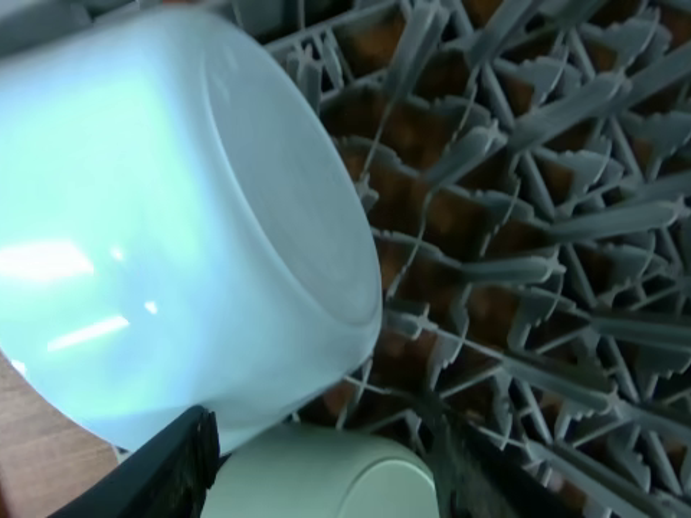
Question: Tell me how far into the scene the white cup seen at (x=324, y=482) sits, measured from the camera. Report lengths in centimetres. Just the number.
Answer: 15.4

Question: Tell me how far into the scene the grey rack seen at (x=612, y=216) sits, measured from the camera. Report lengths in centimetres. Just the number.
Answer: 20.9

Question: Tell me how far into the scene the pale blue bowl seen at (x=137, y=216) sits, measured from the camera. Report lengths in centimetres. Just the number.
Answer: 7.8

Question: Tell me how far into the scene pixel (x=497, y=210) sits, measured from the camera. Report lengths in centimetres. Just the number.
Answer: 25.0

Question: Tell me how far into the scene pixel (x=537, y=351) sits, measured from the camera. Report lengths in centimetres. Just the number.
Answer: 25.2

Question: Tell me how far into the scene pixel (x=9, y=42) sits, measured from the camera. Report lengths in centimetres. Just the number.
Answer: 16.1

